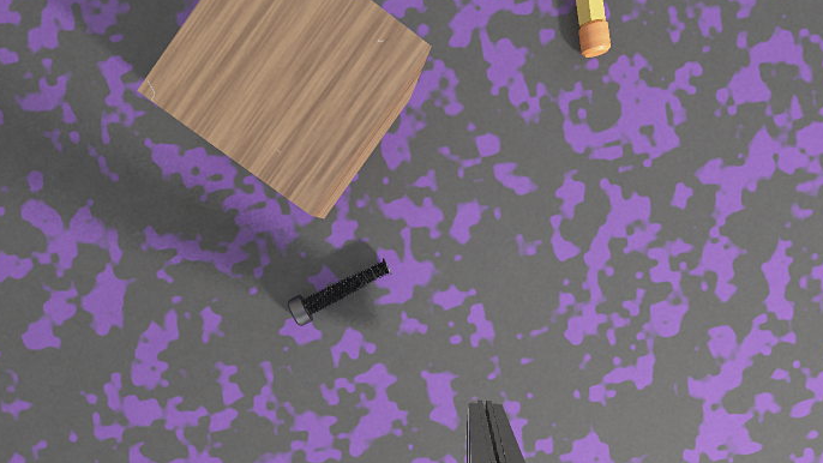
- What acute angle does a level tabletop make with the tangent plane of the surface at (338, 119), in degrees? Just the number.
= 0
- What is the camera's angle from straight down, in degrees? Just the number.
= 6
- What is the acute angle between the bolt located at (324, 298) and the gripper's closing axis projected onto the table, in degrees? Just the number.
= 27
